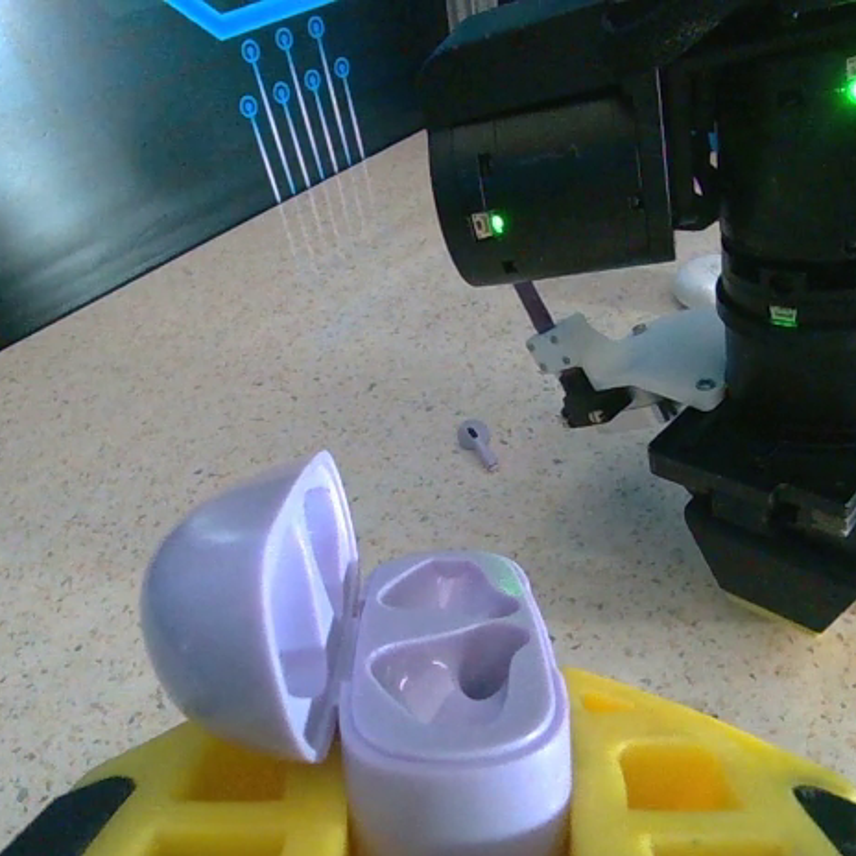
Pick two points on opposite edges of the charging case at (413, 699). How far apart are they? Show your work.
Actual size ≈ 4.4 cm
Opposite edges: (208, 502), (565, 844)
Size in pixels = √((565 - 208)² + (844 - 502)²) = 494 px
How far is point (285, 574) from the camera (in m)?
0.066
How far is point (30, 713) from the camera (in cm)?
29.0
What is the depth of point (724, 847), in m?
0.054
